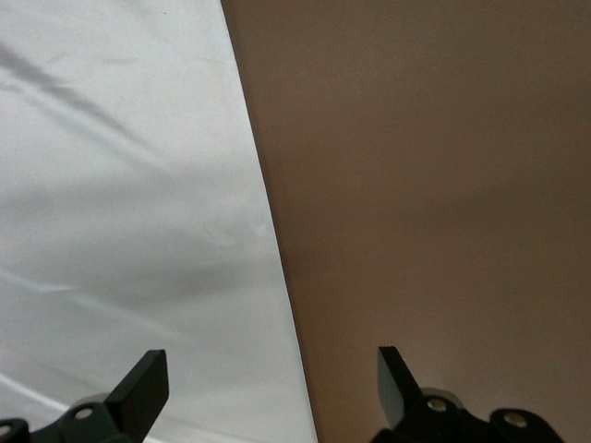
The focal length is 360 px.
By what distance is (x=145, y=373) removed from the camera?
0.128 meters

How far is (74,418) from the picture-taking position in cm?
10.1

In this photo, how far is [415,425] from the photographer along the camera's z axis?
9.4 centimetres

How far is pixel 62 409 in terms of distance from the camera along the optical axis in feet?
1.167

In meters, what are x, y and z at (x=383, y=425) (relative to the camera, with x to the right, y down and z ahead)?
(0.101, 0.238, 0.417)

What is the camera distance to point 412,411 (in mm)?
103

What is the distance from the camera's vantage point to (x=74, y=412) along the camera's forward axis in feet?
0.339

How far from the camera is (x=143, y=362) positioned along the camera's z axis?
135 millimetres

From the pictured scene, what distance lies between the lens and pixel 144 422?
12.6cm

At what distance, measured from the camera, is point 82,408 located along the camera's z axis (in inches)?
4.15
